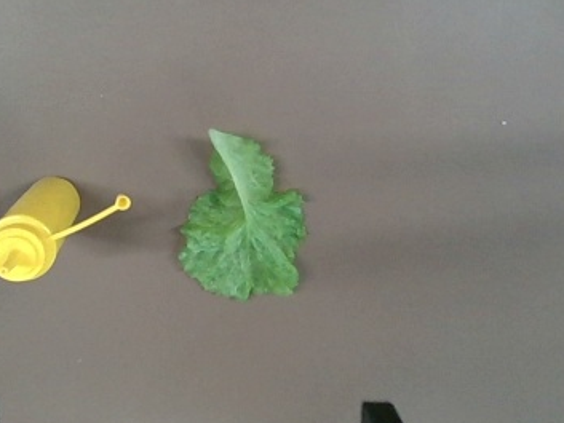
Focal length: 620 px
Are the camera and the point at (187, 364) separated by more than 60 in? No.
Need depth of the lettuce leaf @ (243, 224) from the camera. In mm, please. ~548 mm.
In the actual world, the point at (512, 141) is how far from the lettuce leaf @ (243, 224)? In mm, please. ~260 mm.
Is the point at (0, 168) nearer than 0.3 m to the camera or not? No.
